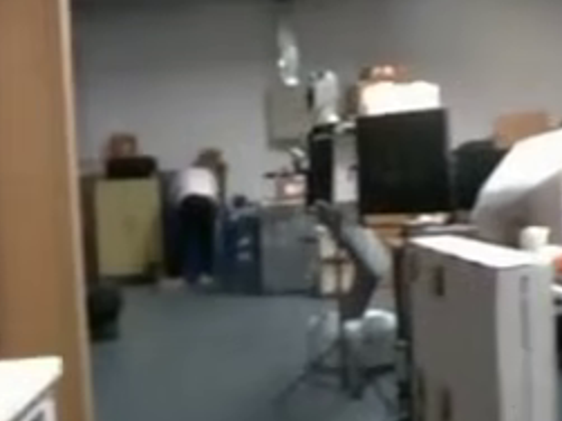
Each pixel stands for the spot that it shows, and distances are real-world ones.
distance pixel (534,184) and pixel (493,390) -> Looks like 1.35 m.
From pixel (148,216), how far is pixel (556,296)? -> 6.79 m or so.
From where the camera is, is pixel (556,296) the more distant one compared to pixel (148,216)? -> No.
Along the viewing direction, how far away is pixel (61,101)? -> Maybe 2.05 m.
